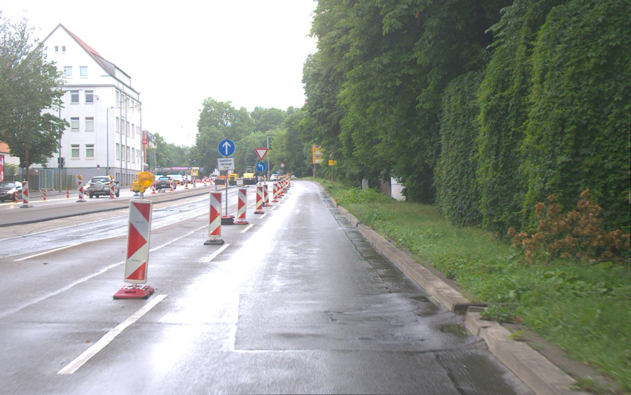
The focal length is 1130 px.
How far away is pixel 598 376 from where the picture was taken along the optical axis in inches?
324

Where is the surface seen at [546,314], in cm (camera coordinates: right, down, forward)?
(221, 114, 1067)

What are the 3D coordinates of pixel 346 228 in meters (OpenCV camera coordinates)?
(1.01, 1.07, 34.56)

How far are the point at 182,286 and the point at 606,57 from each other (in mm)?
7537

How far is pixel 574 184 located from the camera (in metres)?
18.0

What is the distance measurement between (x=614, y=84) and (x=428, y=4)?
521 inches

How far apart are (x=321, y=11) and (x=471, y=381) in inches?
1517

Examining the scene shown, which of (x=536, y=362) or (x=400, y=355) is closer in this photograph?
(x=536, y=362)

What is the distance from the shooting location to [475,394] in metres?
8.07

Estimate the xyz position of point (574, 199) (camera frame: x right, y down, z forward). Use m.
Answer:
(4.16, 0.10, 17.97)

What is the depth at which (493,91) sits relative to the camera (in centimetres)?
2779

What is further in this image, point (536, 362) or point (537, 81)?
point (537, 81)

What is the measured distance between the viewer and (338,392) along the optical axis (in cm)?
815

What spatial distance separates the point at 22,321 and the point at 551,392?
6493mm

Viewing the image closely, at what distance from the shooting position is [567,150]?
59.1 ft

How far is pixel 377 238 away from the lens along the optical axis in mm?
28839

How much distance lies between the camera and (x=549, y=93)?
1865 cm

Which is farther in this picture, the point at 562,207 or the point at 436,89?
the point at 436,89

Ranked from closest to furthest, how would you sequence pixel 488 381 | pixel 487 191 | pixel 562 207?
pixel 488 381
pixel 562 207
pixel 487 191

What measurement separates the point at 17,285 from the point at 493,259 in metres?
7.16

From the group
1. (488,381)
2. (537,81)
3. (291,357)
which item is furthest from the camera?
(537,81)

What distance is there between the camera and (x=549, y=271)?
50.1ft

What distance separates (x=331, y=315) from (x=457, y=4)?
18.5 metres
